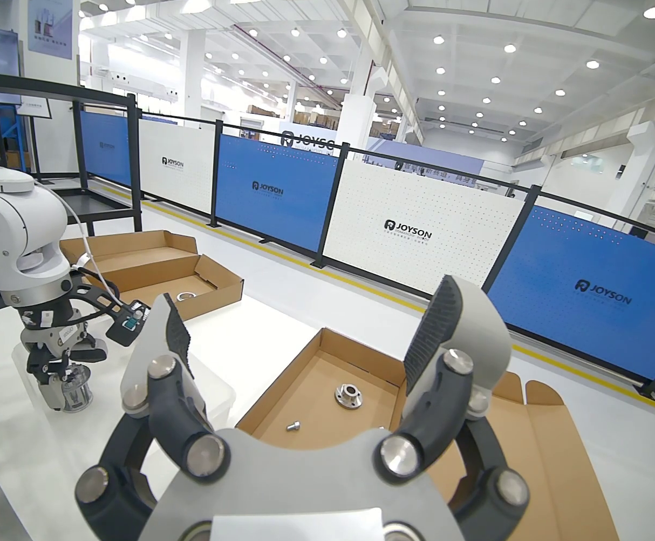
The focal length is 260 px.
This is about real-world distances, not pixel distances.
- need distance the spot at column 557, row 240 to the spot at column 506, row 14
- The distance is about 2.91 m.
- The spot at column 557, row 240 or the spot at column 252, row 315, farther from camera?
- The spot at column 557, row 240 is further.
- Now determine: the spot at column 518, row 25 or the spot at column 397, row 270, which is farther from the camera?
- The spot at column 518, row 25.
- Let me know the depth of the spot at column 506, row 14.
- Looks like 2.45 m.
- Depth reading at the spot at column 560, row 518?
- I'd say 0.30 m.
